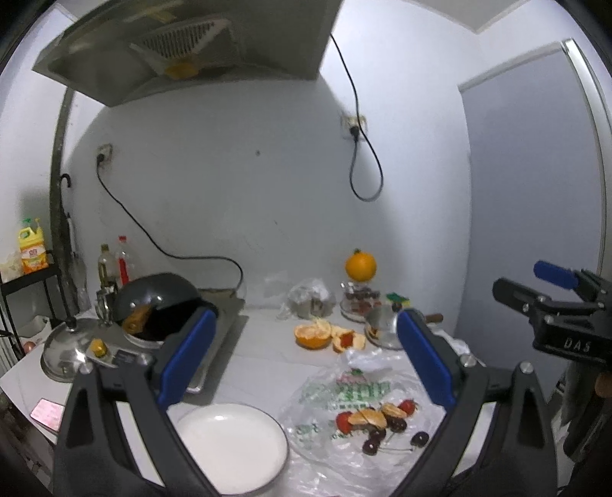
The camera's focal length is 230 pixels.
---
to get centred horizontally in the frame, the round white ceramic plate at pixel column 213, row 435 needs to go right.
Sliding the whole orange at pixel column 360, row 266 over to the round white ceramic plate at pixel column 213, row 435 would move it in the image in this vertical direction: down.
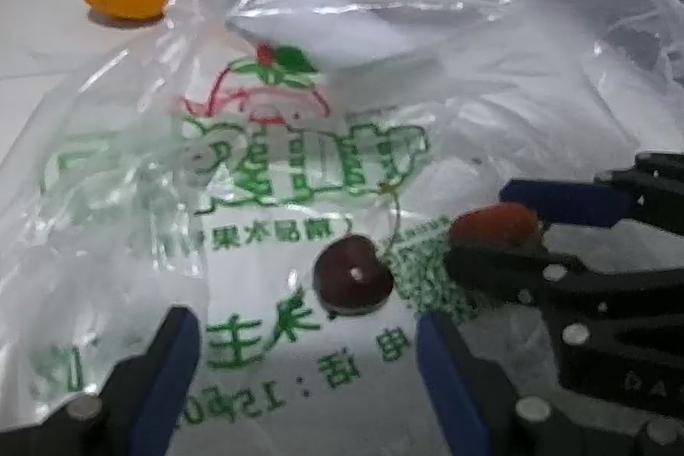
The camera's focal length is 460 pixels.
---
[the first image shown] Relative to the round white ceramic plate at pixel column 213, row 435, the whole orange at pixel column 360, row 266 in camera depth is farther.
